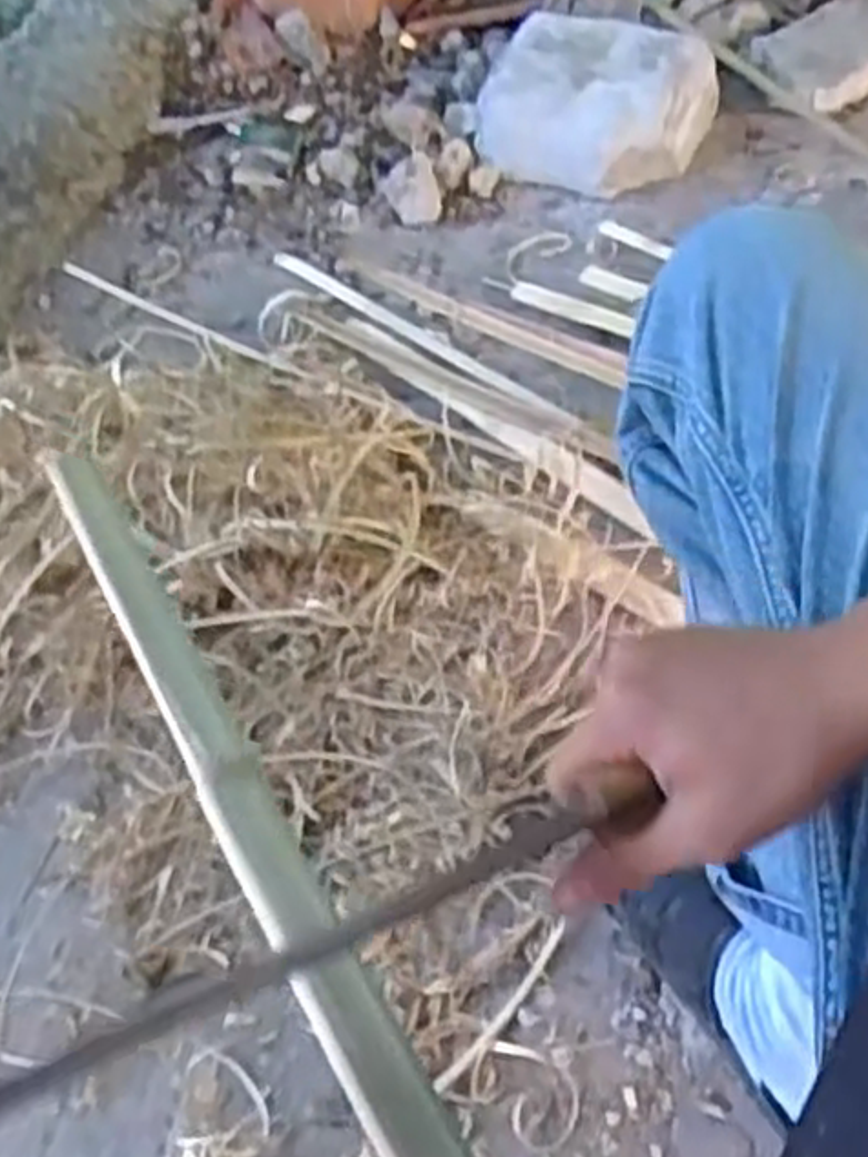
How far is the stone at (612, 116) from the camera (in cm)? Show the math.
Opposite edges: (475, 104), (718, 104)
Real size ≈ 27.2 cm
Apparent size = 718 − 475 = 243 px
Focal length ≈ 1230 px
Depth = focal length × real size / apparent size = 1230 × 27.2 / 243 = 137.7 cm
